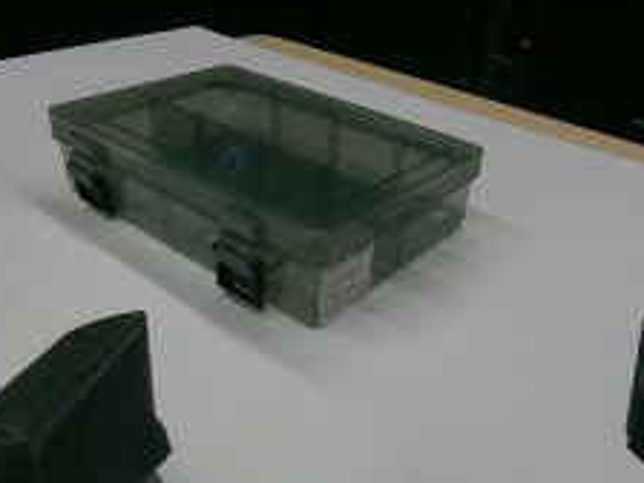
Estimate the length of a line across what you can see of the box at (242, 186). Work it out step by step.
Physical span ≈ 21.1 cm
Opposite edges: (51, 124), (429, 247)
Span in pixels = √((429 - 51)² + (247 - 124)²) = 398 px
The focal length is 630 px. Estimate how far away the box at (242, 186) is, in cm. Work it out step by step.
Distance from the camera = focal length · physical span / span in pixels = 630 · 21.1 / 398 = 33.4 cm
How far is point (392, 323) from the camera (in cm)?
27.7
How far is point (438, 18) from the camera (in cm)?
172.2
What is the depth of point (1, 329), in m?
0.261
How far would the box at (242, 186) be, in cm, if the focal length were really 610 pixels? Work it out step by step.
Distance from the camera = focal length · physical span / span in pixels = 610 · 21.1 / 398 = 32.3 cm
